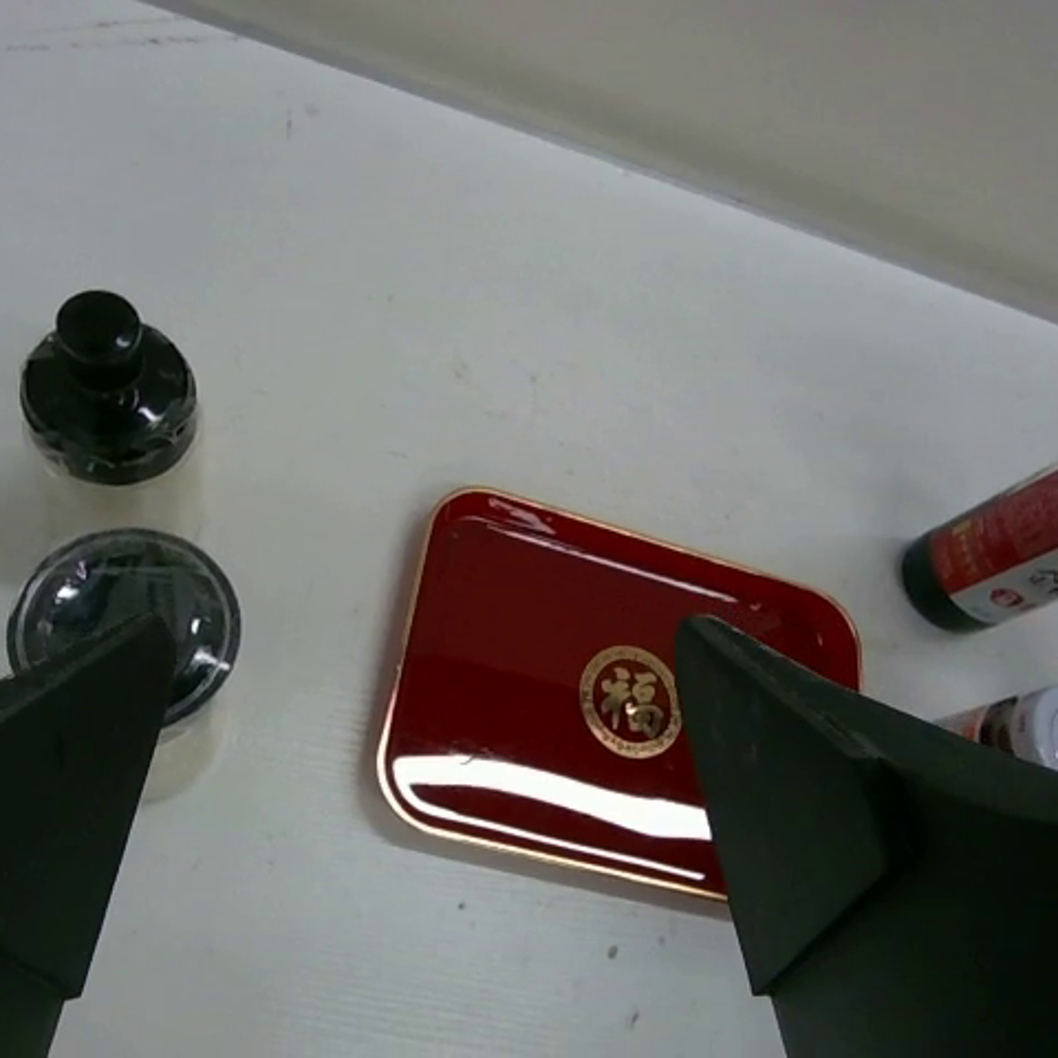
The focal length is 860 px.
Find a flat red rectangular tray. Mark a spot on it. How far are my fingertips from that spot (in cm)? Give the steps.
Where the fingertips would meet: at (419, 637), depth ≈ 14.9 cm
Flat red rectangular tray: at (508, 662), depth ≈ 41.0 cm
Forward = object depth - fingertip depth = 41.0 - 14.9 = 26.1 cm
Right of the fingertips ≈ 3.4 cm
Down from the fingertips ≈ 4.1 cm
Total distance = sqrt(forward^2 + right^2 + down^2) = sqrt(26.1^2 + 3.4^2 + 4.1^2) = 26.6 cm
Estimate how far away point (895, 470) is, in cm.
53.9
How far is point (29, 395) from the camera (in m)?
0.286
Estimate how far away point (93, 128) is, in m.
0.477
